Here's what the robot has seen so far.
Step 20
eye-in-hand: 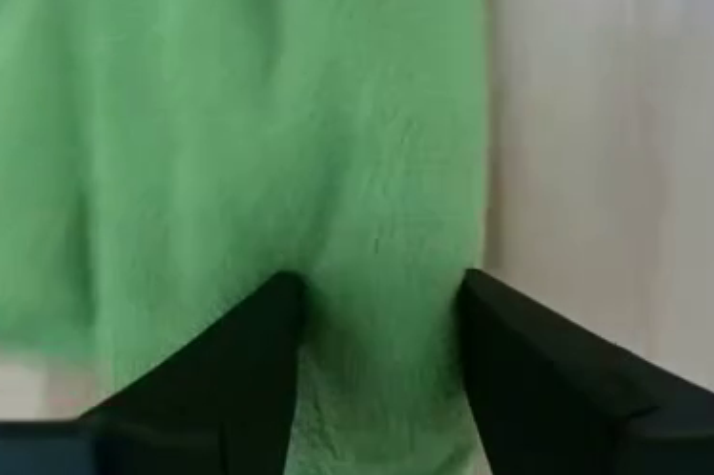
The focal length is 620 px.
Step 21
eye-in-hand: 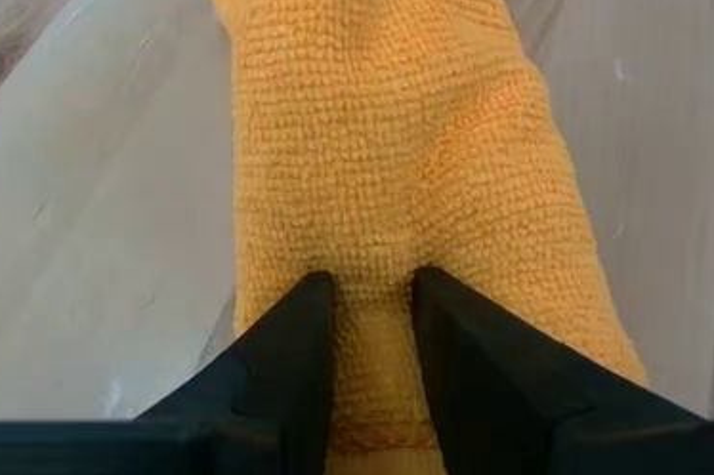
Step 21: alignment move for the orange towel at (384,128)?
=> Right 0.1 inches / up 1.1 inches.
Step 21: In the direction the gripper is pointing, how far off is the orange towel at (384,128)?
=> 0.3 inches.
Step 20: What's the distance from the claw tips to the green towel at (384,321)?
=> 0.3 inches.
